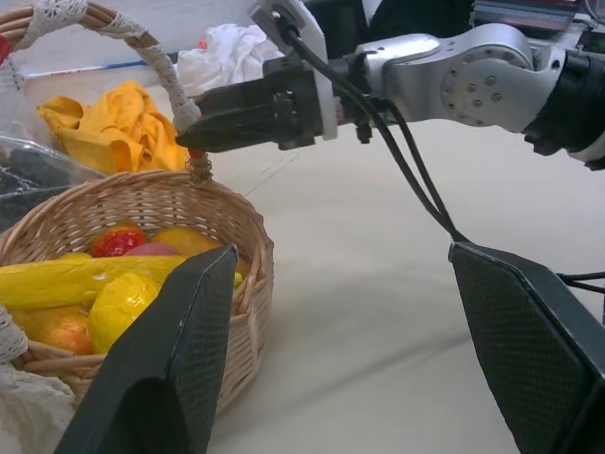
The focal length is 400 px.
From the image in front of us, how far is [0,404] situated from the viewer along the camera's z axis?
0.186 metres

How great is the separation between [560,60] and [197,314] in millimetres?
266

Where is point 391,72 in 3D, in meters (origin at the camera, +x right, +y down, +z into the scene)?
(0.058, -0.100, 0.256)

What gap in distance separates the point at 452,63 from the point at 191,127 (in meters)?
0.177

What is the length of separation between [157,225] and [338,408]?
23.6cm

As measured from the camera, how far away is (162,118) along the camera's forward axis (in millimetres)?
569

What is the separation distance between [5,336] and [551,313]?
0.203 metres

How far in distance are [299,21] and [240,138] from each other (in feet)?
0.269

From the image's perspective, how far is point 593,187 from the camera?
534mm

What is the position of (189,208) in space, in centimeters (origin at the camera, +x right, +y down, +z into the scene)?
(-10.9, -1.8, 38.0)

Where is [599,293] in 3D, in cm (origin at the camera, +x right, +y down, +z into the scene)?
(28.1, 6.3, 37.1)

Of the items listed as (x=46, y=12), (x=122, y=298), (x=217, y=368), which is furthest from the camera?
(x=122, y=298)

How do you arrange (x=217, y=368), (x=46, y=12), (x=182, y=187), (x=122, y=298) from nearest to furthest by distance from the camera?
(x=217, y=368)
(x=46, y=12)
(x=122, y=298)
(x=182, y=187)

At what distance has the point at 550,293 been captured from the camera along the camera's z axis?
0.069m

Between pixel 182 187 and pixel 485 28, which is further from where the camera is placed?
pixel 182 187

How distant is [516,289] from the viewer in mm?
72

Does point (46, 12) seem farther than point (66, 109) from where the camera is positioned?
No

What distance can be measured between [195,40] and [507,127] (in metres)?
0.718

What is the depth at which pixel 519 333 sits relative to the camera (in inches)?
2.82

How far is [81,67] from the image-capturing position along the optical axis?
0.657 meters

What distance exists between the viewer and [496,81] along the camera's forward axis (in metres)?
0.241

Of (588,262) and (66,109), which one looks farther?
(66,109)

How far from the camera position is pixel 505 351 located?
76 millimetres
